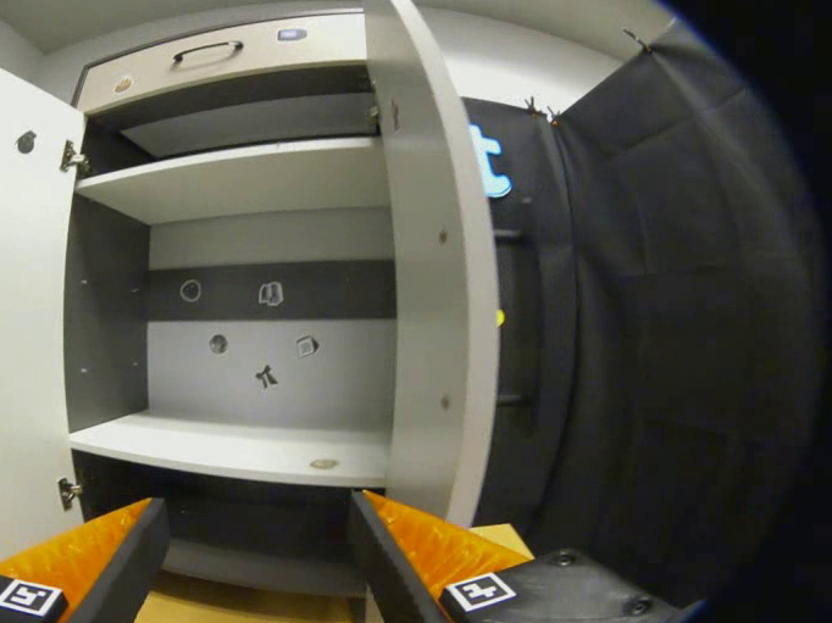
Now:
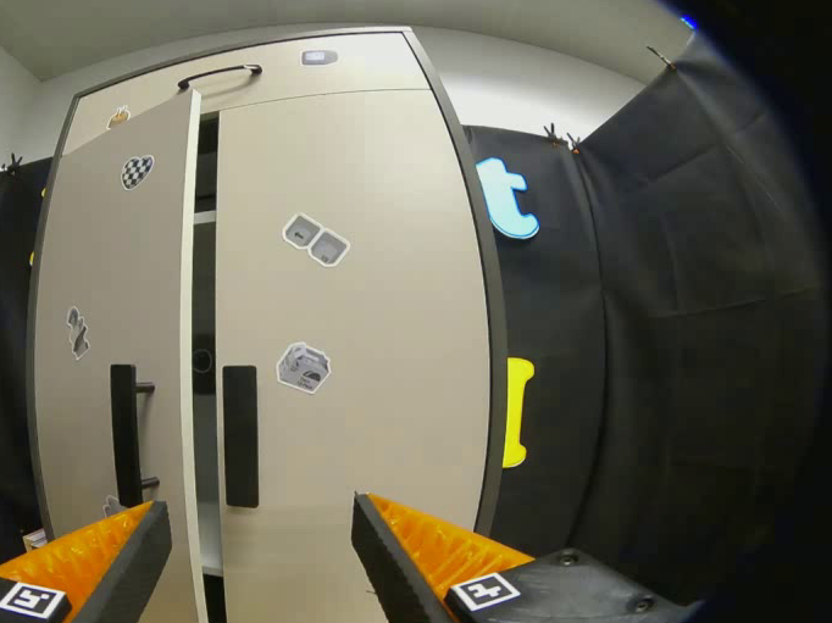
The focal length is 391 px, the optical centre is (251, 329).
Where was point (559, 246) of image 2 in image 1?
[533, 208]
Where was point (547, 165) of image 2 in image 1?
[525, 134]
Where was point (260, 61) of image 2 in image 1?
[242, 38]
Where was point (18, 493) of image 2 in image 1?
hidden
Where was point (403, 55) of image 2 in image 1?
[361, 34]
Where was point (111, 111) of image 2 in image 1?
[116, 79]
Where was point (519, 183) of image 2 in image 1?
[493, 147]
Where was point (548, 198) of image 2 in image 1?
[524, 163]
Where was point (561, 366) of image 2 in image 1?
[534, 320]
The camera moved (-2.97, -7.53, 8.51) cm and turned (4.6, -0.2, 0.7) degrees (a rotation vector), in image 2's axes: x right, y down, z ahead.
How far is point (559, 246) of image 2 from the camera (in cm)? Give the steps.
Match in image 1: (533, 208)
Lens distortion: too large to triangulate
Depth: about 79.6 cm
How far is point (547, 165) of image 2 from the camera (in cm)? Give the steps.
Match in image 1: (525, 134)
Lens distortion: too large to triangulate
Depth: about 82.8 cm
